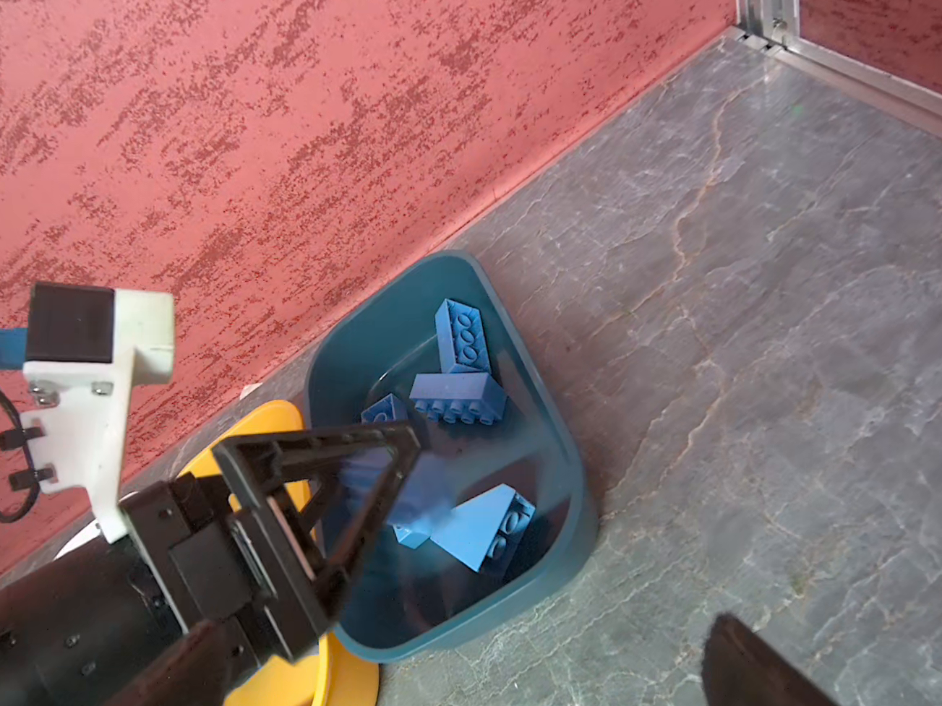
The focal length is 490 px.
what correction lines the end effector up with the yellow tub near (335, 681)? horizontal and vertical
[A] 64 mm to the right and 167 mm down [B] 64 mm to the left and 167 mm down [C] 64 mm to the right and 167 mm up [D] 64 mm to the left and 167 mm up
B
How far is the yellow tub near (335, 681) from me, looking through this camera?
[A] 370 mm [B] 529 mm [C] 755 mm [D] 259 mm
D
